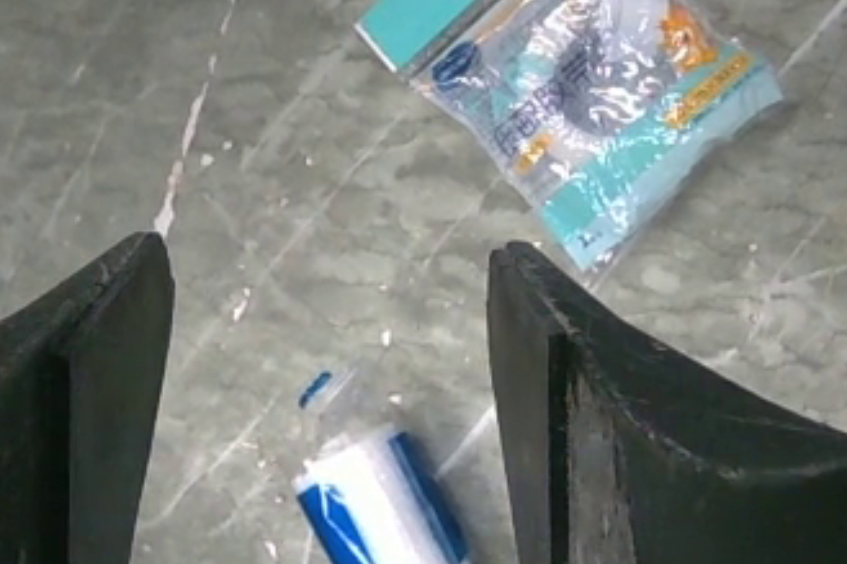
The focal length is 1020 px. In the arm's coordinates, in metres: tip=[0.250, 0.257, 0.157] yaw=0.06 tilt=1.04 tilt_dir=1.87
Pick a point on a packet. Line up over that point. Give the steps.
Packet: at (534, 27)
Spot straight below the gripper: (549, 252)
Error right in the picture ≈ 0.000 m
Error up in the picture ≈ 0.062 m
Picture right, in the arm's axes = (cos(yaw), sin(yaw)) = (cos(0.06), sin(0.06)) = (0.998, 0.060)
Picture up, in the arm's axes = (-sin(yaw), cos(yaw)) = (-0.060, 0.998)
Move = error right × picture right + error up × picture up = 0.000 × (0.998, 0.060) + 0.062 × (-0.060, 0.998) = (-0.004, 0.062) m
Goal = tip + move = (0.250, 0.257) + (-0.004, 0.062) = (0.246, 0.319) m
Length of the move = √((-0.004)² + 0.062²) = 0.062 m
Lined up to begin with (within 0.02 m)? 0.062 ≥ 0.02, so no
